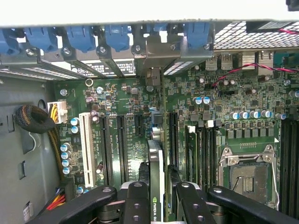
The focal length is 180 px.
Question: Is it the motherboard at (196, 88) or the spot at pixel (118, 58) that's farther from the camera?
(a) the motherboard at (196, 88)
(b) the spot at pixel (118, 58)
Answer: (a) the motherboard at (196, 88)

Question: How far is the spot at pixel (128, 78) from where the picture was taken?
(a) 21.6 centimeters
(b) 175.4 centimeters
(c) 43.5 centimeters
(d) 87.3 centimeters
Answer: (a) 21.6 centimeters

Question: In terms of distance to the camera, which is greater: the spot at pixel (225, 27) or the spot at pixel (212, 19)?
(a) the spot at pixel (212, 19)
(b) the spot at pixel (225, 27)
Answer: (b) the spot at pixel (225, 27)

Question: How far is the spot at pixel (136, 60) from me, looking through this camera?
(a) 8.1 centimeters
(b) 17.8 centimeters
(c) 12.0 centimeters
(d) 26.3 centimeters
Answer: (c) 12.0 centimeters

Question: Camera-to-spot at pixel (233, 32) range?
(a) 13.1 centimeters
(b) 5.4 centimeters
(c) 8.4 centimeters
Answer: (a) 13.1 centimeters

